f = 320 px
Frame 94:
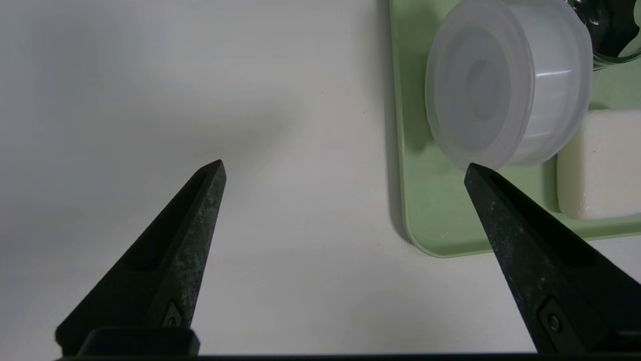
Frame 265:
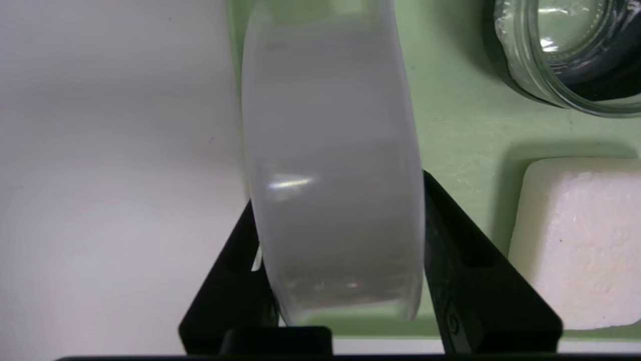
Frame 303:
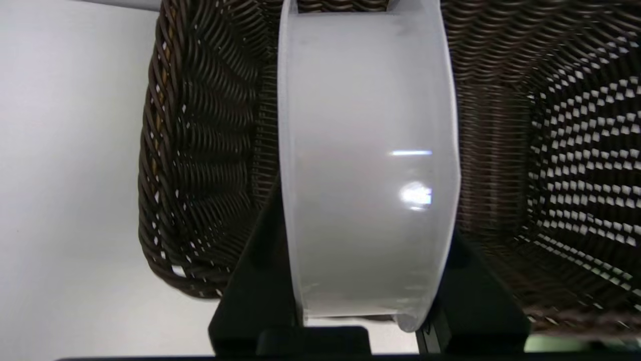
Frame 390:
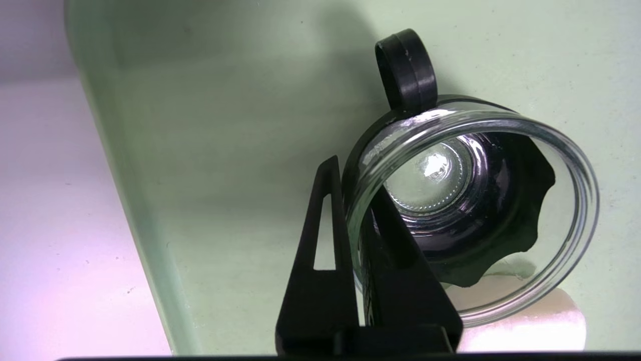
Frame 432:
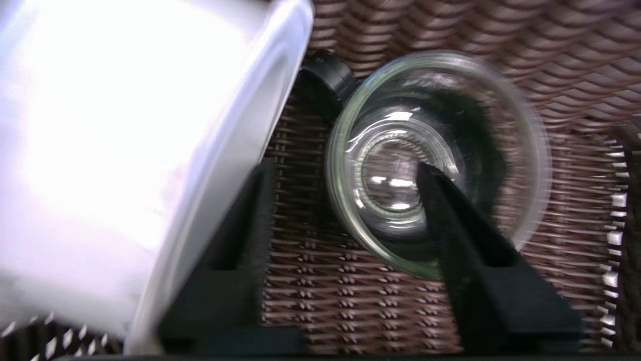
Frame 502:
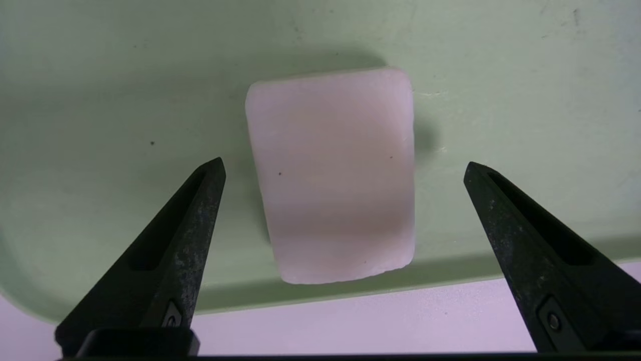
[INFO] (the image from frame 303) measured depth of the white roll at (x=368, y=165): 7.0 centimeters
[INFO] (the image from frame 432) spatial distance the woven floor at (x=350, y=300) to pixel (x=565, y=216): 13.2 centimeters
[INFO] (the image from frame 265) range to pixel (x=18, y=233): 20.0 centimeters
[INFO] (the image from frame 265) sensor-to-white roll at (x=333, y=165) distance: 7.8 centimeters
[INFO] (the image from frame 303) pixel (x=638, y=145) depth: 19.3 centimeters
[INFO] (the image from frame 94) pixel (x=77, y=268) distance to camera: 23.3 centimeters
